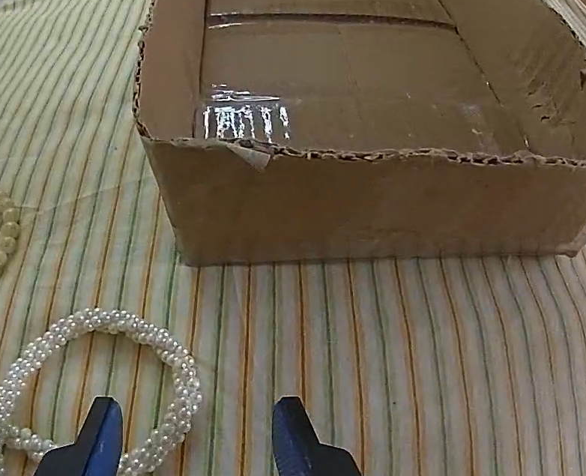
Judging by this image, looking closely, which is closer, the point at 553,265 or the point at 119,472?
the point at 119,472

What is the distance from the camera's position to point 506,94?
0.710ft

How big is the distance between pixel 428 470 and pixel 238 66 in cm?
19.9

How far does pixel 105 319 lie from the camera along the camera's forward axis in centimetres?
15.0

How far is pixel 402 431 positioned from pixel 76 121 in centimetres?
20.1

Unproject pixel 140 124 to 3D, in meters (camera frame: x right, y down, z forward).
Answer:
(-0.040, -0.031, 0.117)

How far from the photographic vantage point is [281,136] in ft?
0.638

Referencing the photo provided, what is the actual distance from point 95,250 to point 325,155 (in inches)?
4.12

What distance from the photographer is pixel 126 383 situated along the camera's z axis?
5.52 inches

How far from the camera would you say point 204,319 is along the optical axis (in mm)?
154

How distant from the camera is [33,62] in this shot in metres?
0.246

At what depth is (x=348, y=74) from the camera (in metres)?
0.223

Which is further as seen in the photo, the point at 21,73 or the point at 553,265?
the point at 21,73

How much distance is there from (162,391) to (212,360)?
0.064 feet

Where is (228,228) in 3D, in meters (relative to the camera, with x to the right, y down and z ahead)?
(-0.020, -0.003, 0.142)

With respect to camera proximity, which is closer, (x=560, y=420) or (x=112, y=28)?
(x=560, y=420)

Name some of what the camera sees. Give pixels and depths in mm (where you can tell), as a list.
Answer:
- empty cardboard box [387,211]: 134 mm
- thick twisted pearl necklace [28,406]

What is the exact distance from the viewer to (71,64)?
0.786 ft
